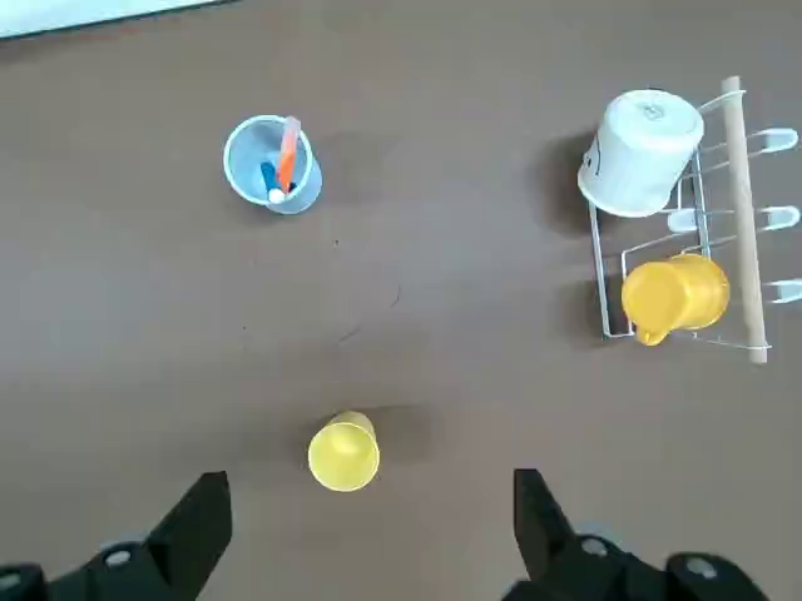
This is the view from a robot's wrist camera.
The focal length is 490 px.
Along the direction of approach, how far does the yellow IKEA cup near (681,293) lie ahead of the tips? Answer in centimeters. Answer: About 27.7 cm, forward only.
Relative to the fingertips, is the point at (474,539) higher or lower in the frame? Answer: The point at (474,539) is lower in the frame.
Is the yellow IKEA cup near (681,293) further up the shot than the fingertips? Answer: Yes.
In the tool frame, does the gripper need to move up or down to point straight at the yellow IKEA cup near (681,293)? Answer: Move up.
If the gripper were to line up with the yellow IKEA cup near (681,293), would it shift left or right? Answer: From what I can see, right.
